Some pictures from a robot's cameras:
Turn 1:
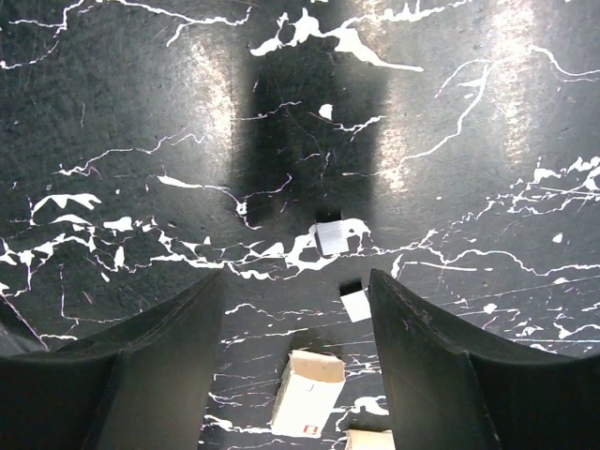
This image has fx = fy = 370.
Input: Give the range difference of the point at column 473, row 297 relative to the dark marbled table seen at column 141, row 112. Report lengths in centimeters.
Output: 4.2 cm.
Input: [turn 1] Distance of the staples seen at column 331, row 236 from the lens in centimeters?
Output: 16.8 cm.
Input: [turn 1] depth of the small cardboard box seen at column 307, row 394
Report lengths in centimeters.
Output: 20.6 cm.
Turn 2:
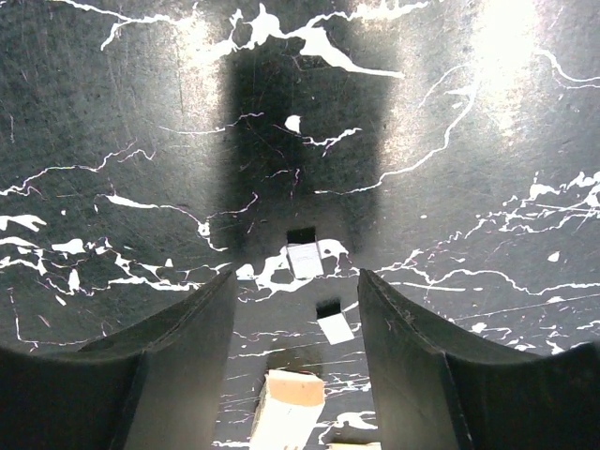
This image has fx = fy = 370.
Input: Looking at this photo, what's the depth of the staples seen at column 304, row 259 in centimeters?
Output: 15.3 cm.
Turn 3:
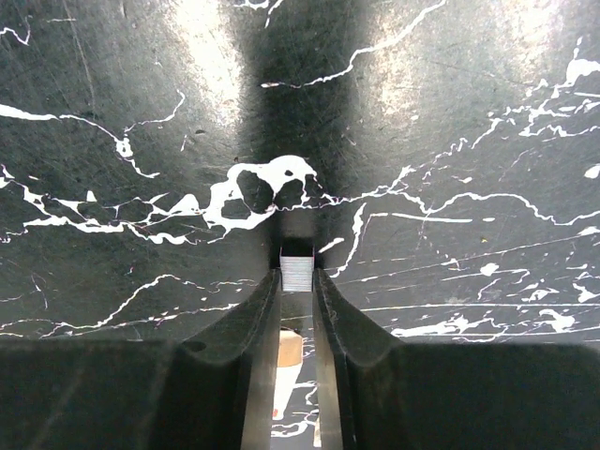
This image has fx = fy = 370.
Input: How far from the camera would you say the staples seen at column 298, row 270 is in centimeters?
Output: 14.2 cm.
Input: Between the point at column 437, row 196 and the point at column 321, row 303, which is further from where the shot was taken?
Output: The point at column 437, row 196.
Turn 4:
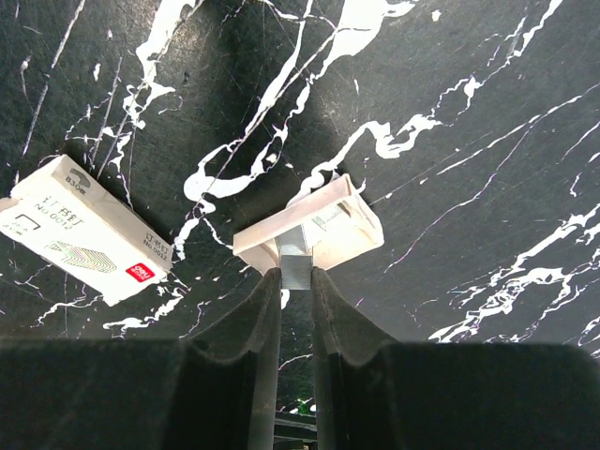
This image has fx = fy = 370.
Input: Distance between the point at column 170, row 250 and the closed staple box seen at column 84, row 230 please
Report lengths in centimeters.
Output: 3.5 cm.
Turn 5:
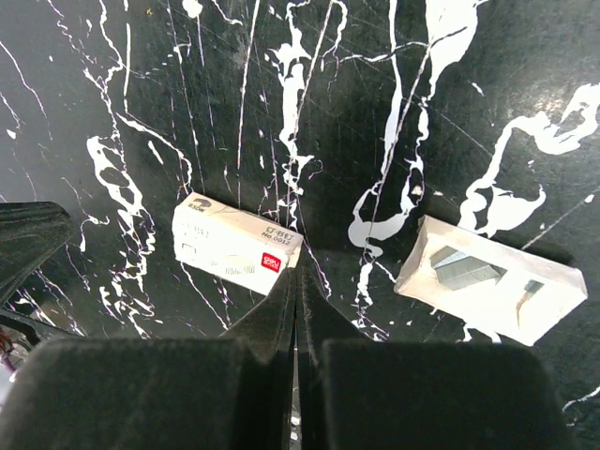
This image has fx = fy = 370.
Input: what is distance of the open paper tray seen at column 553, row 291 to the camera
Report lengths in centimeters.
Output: 12.4 cm.
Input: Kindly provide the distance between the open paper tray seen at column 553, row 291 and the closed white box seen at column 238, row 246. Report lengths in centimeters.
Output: 11.6 cm.
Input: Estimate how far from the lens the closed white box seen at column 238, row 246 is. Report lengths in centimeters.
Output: 15.3 cm.
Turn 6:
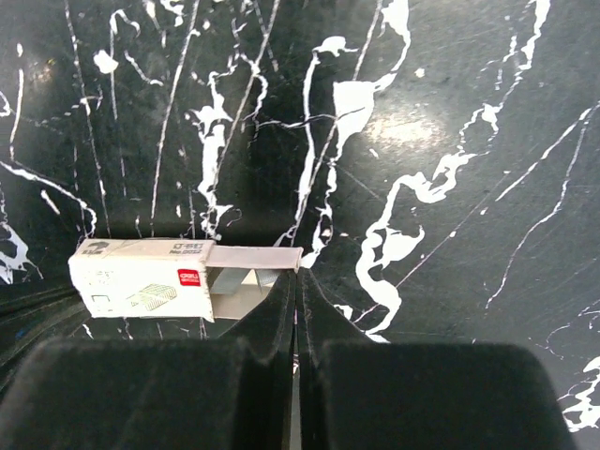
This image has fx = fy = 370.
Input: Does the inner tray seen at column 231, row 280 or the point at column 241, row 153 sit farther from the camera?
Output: The inner tray seen at column 231, row 280.
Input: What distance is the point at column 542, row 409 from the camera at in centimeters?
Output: 2.9 cm.
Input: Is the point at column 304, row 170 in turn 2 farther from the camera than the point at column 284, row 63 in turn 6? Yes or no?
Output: Yes.
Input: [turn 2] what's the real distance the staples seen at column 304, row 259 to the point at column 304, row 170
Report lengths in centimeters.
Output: 3.8 cm.
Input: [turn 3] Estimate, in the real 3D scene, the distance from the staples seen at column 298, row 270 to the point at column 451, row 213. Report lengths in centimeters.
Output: 5.9 cm.
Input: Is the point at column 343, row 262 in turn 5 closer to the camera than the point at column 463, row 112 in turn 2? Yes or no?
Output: No.
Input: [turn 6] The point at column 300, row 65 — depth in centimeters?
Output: 11.4 cm.
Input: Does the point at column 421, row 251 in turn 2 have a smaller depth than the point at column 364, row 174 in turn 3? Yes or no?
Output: No.
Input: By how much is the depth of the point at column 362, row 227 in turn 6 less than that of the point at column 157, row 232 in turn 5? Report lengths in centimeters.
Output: 4.8 cm.
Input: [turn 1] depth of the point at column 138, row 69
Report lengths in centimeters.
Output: 14.2 cm.
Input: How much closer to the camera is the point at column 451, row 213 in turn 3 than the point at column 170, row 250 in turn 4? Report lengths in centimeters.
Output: 2.3 cm.
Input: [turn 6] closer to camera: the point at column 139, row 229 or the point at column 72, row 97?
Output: The point at column 72, row 97.
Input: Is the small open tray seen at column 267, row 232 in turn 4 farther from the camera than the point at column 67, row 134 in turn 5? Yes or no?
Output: No.
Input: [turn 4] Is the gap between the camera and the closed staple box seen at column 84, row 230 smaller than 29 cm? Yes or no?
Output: Yes.
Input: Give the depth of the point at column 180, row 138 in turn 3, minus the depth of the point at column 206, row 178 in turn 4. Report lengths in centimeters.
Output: -2.4 cm.
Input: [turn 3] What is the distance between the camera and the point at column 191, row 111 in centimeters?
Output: 10.7 cm.
